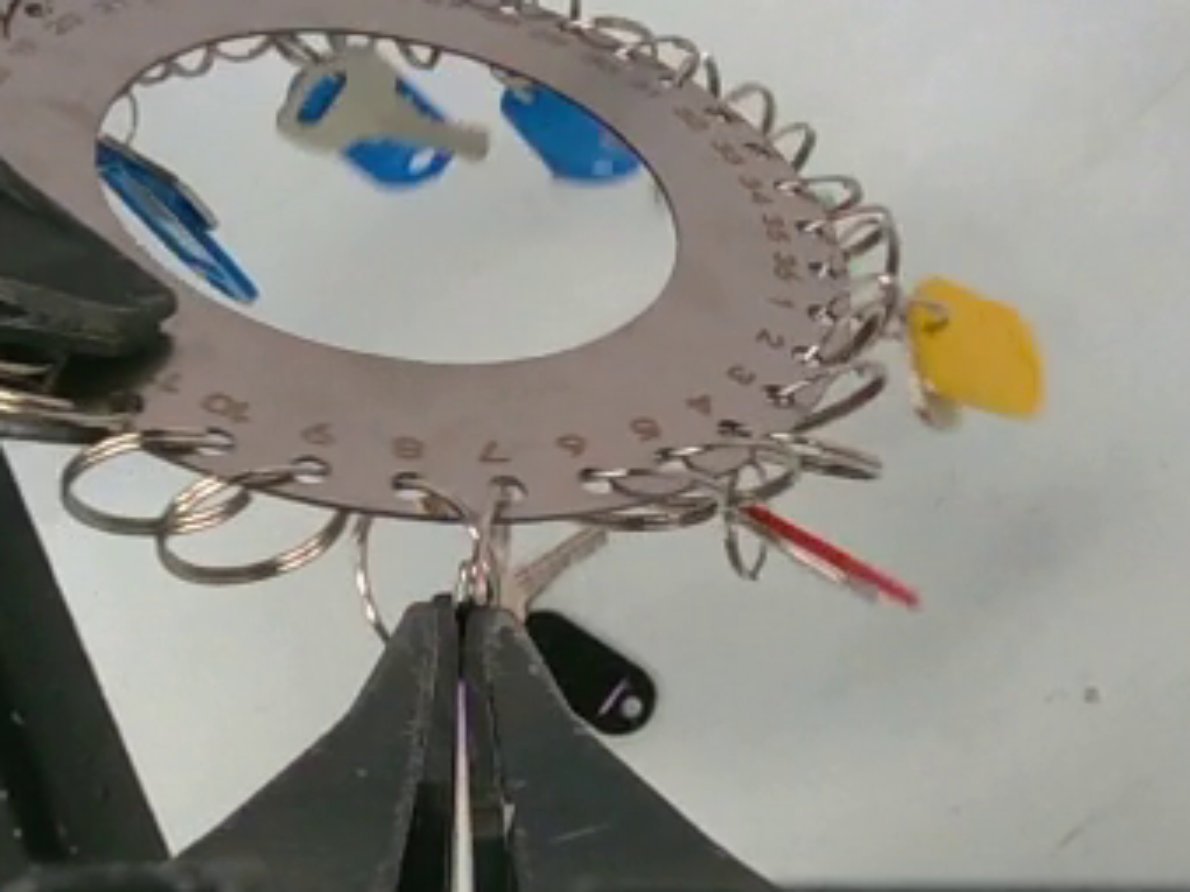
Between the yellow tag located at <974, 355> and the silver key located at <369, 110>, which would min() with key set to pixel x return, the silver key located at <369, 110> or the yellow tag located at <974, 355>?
the silver key
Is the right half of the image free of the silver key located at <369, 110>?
yes
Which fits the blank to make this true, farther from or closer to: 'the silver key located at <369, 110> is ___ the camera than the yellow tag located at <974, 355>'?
closer to
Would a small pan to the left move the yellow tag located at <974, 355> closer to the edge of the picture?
yes
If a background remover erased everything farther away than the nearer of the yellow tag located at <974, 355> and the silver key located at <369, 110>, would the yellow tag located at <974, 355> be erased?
yes
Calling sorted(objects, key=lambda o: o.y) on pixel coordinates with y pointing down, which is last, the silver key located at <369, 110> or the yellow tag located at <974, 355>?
the yellow tag
